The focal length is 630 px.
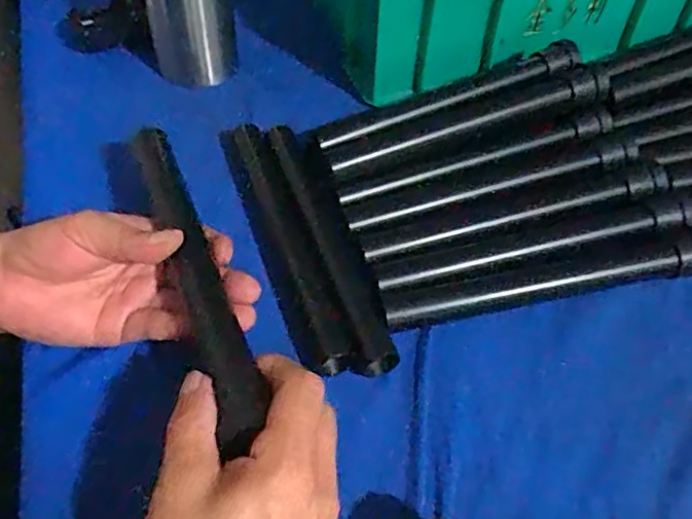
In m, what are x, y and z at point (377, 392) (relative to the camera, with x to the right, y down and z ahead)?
(0.020, 0.079, 0.387)

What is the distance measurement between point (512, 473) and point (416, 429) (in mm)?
59

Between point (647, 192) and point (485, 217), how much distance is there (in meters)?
0.132

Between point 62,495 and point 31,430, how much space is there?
1.69 inches

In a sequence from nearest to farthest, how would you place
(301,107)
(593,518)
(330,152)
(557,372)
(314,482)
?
(314,482)
(593,518)
(557,372)
(330,152)
(301,107)

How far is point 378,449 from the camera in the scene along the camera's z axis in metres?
0.369

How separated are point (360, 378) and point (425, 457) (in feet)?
0.195

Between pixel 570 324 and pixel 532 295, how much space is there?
3.1 cm

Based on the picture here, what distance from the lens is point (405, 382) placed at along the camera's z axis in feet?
1.277

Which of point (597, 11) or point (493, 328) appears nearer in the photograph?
point (493, 328)

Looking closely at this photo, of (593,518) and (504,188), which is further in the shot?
(504,188)

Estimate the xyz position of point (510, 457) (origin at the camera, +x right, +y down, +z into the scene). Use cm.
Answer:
(9.6, 11.4, 37.0)

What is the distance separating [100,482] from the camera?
374 millimetres

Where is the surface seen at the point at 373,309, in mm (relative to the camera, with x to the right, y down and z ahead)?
(19, 32, 411)

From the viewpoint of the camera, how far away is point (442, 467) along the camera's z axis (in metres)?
0.365

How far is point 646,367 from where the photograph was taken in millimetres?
405

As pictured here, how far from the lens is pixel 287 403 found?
0.292 m

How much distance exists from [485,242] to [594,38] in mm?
282

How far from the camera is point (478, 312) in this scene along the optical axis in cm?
41.5

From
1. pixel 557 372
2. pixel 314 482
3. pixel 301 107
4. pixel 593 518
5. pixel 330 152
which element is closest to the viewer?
pixel 314 482

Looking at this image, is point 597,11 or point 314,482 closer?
point 314,482

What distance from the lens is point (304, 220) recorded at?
451mm

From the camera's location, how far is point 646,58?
546mm
